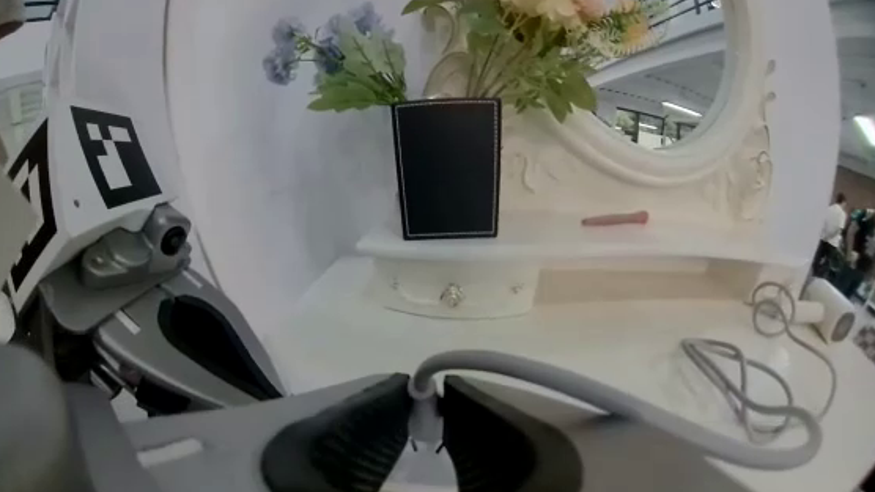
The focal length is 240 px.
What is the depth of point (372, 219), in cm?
40.0
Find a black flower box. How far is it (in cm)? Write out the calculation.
Location: (447, 167)
Edge pixels: (446, 99), (446, 238)
Size in pixels = 238 − 99 = 139 px
Real size ≈ 11.9 cm
Distance from the camera = focal length × real size ÷ size in pixels = 240 × 11.9 ÷ 139 = 20.5 cm
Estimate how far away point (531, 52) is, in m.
0.17
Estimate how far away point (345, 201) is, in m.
0.39
